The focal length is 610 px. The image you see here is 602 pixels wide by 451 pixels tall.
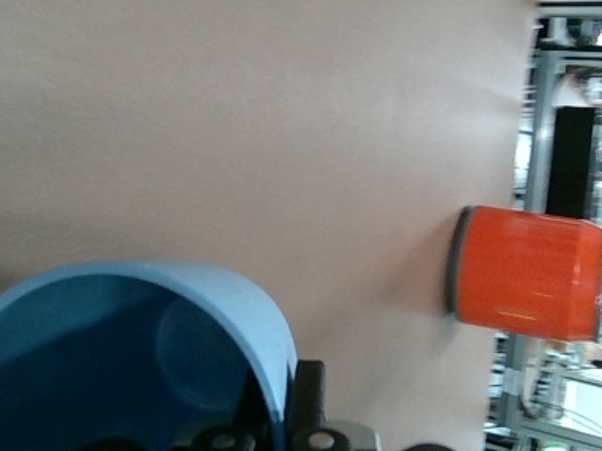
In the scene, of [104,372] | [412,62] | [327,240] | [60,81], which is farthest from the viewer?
[412,62]

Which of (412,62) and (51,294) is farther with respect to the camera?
(412,62)

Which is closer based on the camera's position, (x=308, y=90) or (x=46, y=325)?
(x=46, y=325)

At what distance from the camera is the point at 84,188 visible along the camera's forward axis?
266 millimetres

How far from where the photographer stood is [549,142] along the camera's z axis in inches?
71.67

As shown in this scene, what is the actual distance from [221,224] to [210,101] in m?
0.072

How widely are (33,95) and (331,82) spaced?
0.260 metres

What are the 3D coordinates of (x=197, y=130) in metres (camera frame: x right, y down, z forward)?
(-0.055, -0.051, 0.326)

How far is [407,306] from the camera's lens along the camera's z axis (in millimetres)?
701

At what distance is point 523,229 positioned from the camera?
824mm

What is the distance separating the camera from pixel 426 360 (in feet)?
2.668

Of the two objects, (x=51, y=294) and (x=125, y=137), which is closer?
(x=51, y=294)

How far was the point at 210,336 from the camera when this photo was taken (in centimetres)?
22.2

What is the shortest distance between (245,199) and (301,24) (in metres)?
0.128

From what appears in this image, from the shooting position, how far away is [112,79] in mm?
269

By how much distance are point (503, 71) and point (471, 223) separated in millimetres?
327

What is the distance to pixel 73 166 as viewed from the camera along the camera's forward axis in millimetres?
259

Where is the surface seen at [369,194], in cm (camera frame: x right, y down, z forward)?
(6.3, -2.9, 55.6)

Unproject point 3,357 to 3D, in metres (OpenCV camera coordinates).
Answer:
(-0.071, 0.031, 0.150)

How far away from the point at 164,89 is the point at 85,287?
15.2 cm

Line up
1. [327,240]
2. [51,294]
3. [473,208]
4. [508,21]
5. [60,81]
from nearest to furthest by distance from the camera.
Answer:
[51,294]
[60,81]
[327,240]
[473,208]
[508,21]

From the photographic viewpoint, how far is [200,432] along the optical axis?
0.126 metres

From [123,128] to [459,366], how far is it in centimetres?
84.7
